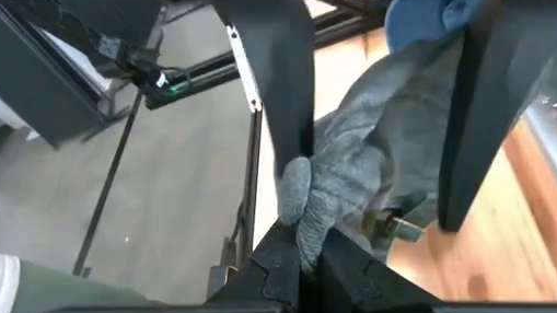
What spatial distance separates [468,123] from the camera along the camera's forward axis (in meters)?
0.092

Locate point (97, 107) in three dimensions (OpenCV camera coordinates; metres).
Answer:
(-1.402, -0.378, 2.721)

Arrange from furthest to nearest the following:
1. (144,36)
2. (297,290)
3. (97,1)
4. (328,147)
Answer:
(144,36)
(97,1)
(328,147)
(297,290)

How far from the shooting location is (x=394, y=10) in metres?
0.538

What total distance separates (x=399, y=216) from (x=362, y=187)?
36 mm

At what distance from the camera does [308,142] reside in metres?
0.112

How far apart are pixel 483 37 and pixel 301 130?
52 mm

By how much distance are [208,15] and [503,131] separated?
312.6 centimetres

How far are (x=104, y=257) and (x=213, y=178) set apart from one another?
2.421ft

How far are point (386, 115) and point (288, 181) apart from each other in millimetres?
40

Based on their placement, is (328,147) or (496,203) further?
(496,203)

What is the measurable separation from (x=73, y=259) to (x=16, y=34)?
147.9 cm

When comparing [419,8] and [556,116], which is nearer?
[556,116]

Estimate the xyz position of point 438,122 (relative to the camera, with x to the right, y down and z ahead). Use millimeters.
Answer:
(51, -11, 115)

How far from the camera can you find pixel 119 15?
281.9cm

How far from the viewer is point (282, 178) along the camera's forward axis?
0.098 m

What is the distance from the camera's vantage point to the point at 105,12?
2.674 meters

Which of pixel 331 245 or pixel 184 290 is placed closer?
pixel 331 245

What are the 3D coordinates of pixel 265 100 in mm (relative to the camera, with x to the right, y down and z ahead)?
(-4, -17, 106)

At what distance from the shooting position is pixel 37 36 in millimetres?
2345

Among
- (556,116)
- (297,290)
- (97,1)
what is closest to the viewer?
(297,290)

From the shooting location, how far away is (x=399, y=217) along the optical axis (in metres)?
0.127

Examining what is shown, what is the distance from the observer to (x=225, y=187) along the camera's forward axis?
1767 mm
